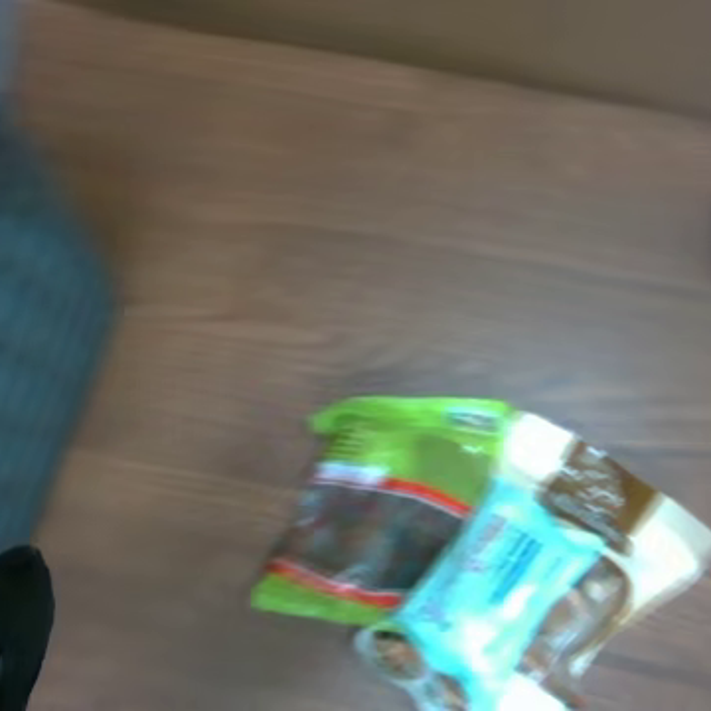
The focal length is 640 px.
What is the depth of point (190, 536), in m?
0.463
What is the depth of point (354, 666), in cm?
44.4
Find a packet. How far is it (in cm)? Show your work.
Location: (401, 476)
Edge pixels: (343, 620), (418, 400)
Apparent size = √((418 − 343)² + (620 − 400)²) = 232 px
Real size ≈ 15.3 cm
Depth = focal length × real size / apparent size = 640 × 15.3 / 232 = 42.2 cm
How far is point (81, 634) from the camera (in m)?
0.445
